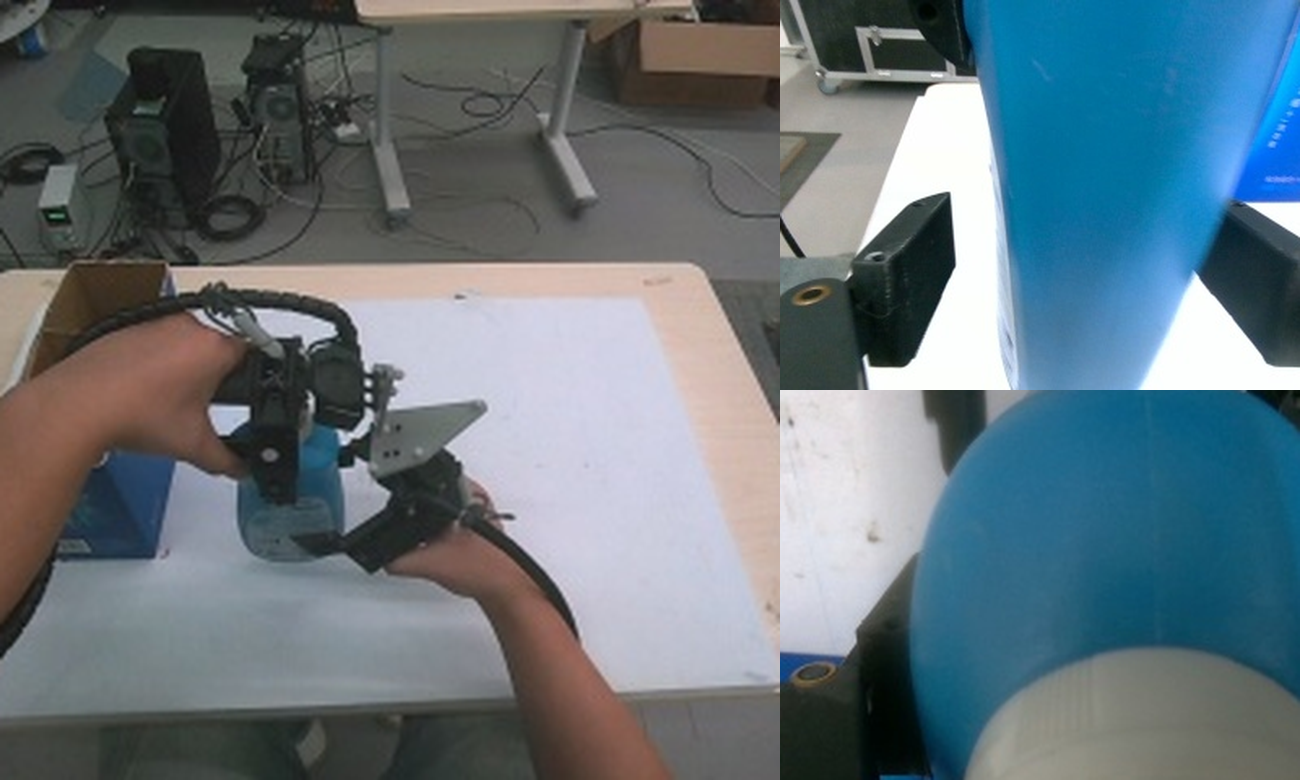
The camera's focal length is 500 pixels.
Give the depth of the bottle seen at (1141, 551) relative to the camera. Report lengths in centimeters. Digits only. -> 7.2
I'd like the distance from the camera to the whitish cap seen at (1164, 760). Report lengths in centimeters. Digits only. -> 5.2
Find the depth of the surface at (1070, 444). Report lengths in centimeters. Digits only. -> 7.7
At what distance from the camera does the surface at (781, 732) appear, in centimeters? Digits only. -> 7.1
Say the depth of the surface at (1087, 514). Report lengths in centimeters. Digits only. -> 7.4
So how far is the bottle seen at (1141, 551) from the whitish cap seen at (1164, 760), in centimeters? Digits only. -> 3.1
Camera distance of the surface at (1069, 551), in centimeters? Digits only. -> 7.4
